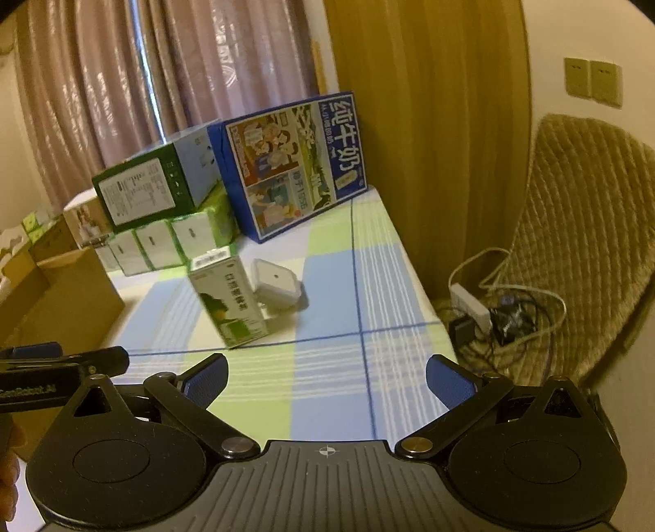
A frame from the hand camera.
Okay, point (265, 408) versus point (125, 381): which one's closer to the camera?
point (265, 408)
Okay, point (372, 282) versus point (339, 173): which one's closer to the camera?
point (372, 282)
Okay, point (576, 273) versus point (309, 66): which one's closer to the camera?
point (576, 273)
